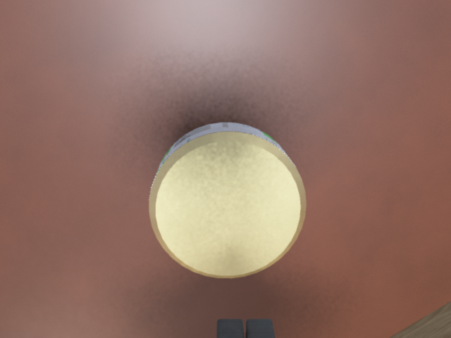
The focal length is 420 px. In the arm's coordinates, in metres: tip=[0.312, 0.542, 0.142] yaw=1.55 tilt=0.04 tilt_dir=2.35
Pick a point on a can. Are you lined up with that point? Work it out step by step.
Can: pixel (227, 201)
Where the gripper would land: (227, 209)
Offset right in the picture ≈ 0.000 m
Offset up in the picture ≈ 0.005 m
Picture right, in the arm's axes = (cos(yaw), sin(yaw)) = (cos(1.55), sin(1.55)) = (0.021, 1.000)
Picture up, in the arm's axes = (-sin(yaw), cos(yaw)) = (-1.000, 0.021)
Move = offset right * picture right + offset up * picture up = 0.000 * (0.021, 1.000) + 0.005 * (-1.000, 0.021) = (-0.005, 0.000) m
New position = tip + move = (0.312, 0.542) + (-0.005, 0.000) = (0.307, 0.542) m
Distance to move = sqrt((-0.005)^2 + 0.000^2) = 0.005 m
Lined up (within 0.02 m)? 0.005 < 0.02, so yes
